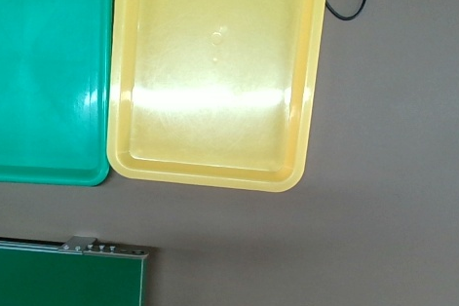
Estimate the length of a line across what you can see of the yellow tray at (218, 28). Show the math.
True size: about 26.1 cm
Opposite edges: (112, 59), (315, 72)
Size in the image = sqrt((315 - 112)^2 + (72 - 59)^2) = 203 px
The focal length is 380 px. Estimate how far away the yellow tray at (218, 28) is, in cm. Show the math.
Depth = focal length * true size / size in the image = 380 * 26.1 / 203 = 48.9 cm
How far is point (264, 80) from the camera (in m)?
0.51
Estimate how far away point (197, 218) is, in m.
0.54
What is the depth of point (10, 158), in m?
0.53
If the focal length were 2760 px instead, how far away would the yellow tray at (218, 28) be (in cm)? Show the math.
Depth = focal length * true size / size in the image = 2760 * 26.1 / 203 = 354.9 cm
